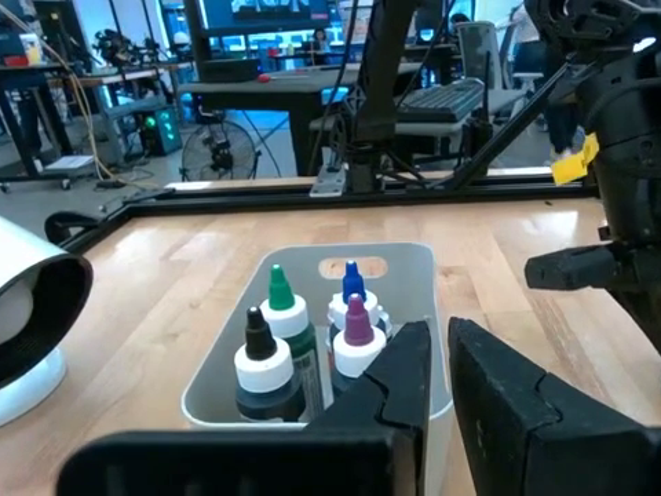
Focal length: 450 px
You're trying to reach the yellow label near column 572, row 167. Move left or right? For the yellow label near column 572, row 167, it's right.
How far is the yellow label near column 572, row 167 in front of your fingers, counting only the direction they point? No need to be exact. Still 21 centimeters.
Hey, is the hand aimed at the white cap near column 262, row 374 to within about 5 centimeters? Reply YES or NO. NO
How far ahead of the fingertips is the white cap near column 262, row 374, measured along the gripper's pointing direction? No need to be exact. Something like 9 centimeters.
